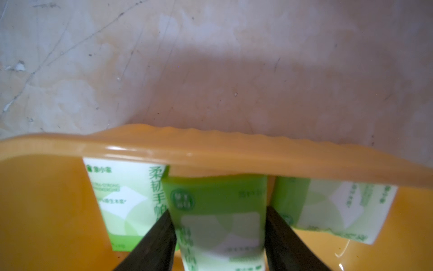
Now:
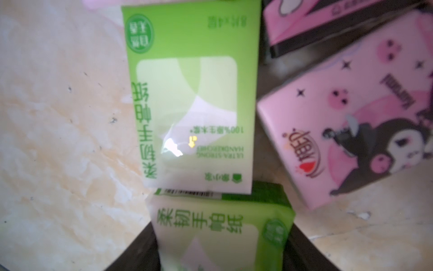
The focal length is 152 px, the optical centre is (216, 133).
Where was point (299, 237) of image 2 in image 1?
on the gripper
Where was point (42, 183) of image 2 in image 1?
out of view
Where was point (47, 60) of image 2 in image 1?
out of view
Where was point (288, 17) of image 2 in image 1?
out of view
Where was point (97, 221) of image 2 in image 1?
out of view
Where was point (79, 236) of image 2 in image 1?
out of view
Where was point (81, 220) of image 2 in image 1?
out of view
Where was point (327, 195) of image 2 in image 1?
out of view
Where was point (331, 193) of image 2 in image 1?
out of view
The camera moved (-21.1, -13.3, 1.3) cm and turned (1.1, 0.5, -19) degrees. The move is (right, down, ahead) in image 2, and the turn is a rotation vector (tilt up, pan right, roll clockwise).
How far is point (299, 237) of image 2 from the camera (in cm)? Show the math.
Same point in image 1: it moves with the camera, so can't triangulate
Depth by eye ≈ 7.1 cm
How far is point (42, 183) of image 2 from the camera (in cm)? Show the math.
Same point in image 1: out of view, so can't triangulate
Depth by eye ≈ 10.8 cm
